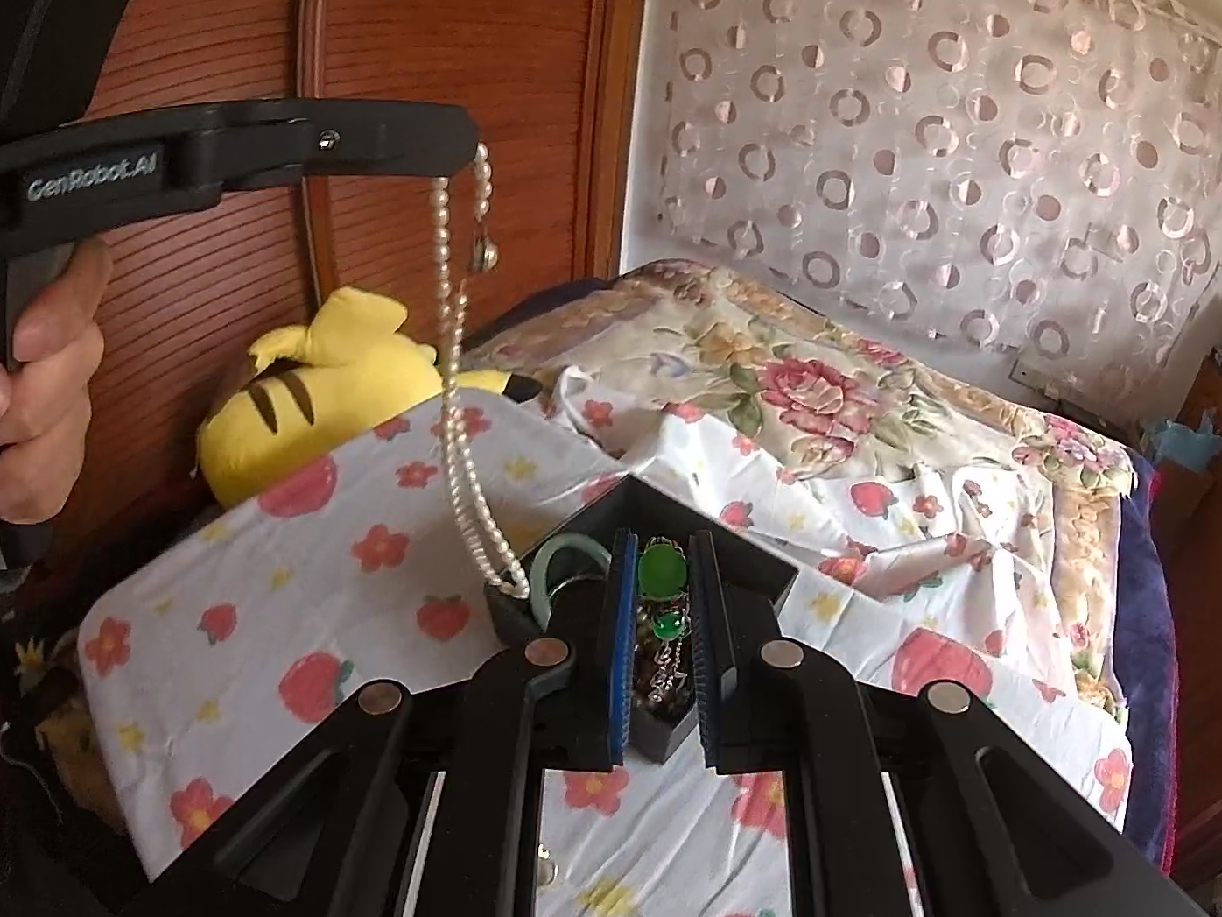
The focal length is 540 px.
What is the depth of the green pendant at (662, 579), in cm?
12.1
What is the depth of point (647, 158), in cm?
213.6
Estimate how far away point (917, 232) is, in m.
1.707
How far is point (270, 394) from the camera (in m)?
0.585
